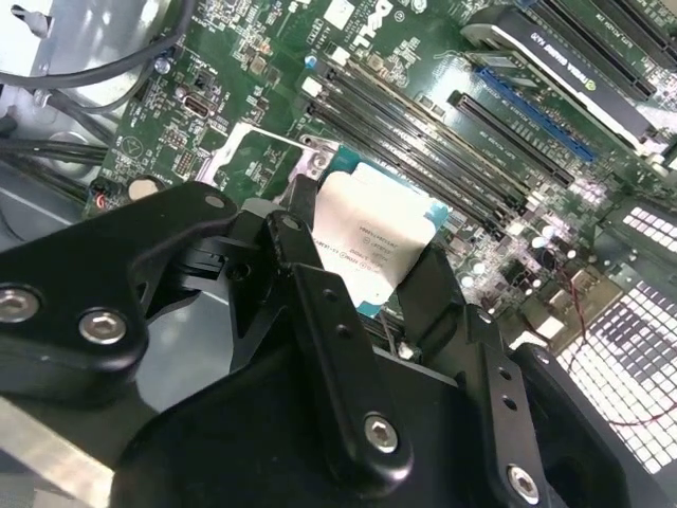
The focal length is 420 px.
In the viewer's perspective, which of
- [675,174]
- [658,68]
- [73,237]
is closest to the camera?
[73,237]

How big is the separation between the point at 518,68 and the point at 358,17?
92 millimetres

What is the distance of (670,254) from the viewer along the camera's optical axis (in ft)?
0.739

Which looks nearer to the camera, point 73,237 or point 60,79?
point 73,237

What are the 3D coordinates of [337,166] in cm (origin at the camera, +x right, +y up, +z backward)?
(0.0, 2.8, -13.7)

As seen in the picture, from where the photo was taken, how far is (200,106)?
0.741 feet

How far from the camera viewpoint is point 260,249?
108 mm

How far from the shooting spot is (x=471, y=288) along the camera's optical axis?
0.298 metres

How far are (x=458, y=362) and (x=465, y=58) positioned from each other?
19.0cm

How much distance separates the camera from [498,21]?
0.164 metres

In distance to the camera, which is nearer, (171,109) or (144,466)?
(144,466)

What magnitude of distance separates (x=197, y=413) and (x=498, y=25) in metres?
0.175

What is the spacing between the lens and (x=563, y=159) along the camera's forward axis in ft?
0.847

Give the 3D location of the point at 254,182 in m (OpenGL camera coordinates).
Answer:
(-0.051, 0.043, -0.259)

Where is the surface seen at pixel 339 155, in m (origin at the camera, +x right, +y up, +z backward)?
(0.001, 0.031, -0.136)

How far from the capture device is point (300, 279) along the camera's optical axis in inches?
3.43

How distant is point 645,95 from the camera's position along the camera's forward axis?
0.233 meters

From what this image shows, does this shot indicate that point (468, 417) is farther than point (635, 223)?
No

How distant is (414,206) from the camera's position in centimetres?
14.3

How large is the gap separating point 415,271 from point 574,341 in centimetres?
18.7

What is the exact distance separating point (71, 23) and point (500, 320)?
33.0 cm

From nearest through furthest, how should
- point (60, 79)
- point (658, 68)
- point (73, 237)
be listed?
point (73, 237) < point (60, 79) < point (658, 68)

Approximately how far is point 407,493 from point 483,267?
0.778ft
